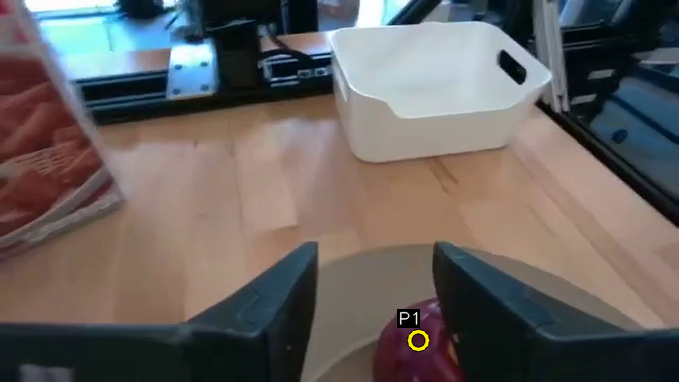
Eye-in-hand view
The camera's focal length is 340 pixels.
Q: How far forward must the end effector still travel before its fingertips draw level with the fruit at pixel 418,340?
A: 2.4 centimetres
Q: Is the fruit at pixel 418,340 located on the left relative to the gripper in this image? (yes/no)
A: No
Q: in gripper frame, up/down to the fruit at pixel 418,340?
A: Down 5.7 centimetres
